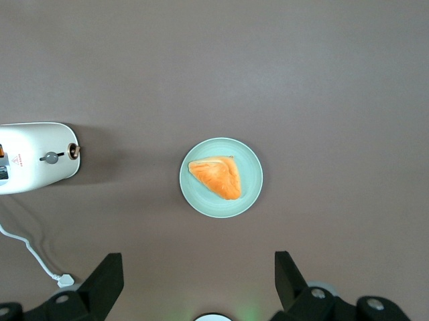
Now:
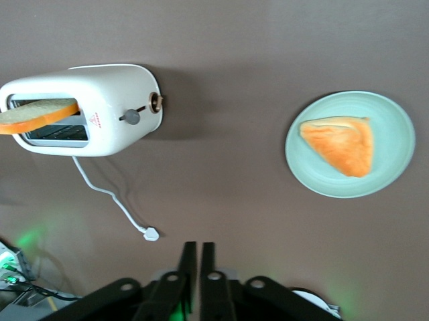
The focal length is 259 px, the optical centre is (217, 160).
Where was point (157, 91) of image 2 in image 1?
[75, 142]
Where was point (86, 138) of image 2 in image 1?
[6, 177]
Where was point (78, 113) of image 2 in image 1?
[2, 156]
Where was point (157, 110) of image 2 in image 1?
[75, 157]
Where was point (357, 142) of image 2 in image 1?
[225, 171]
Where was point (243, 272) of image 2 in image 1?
[159, 307]
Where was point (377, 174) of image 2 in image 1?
[247, 196]
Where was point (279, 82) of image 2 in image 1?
[170, 134]
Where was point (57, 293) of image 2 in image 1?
out of view
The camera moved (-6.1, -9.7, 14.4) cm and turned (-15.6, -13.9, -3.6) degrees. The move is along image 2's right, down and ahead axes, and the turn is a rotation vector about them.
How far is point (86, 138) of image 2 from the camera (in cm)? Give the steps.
In image 1: (6, 177)
Lens distortion: small
Corrected for the turn = (6, 177) rotated by (15.6, 13.9, 3.6) degrees = (93, 98)
Disparity in y = 98 − 138 = -40 px
Pixels from centre = 98 − 160 = -62 px
Depth = (focal length × move down − pixels from centre × move ahead) / disparity = (259 × (-9.7) − (-62) × 14.4) / (-40) = (-2512.3 − (-892.8)) / (-40) = -1619.5 / (-40) = 40.5 cm
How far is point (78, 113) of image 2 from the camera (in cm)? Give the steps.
In image 1: (2, 156)
Lens distortion: small
Corrected for the turn = (2, 156) rotated by (15.6, 13.9, 3.6) degrees = (88, 79)
Disparity in y = 79 − 113 = -34 px
Pixels from centre = 79 − 160 = -81 px
Depth = (focal length × move down − pixels from centre × move ahead) / disparity = (259 × (-9.7) − (-81) × 14.4) / (-34) = (-2512.3 − (-1166.4)) / (-34) = -1345.9 / (-34) = 39.6 cm
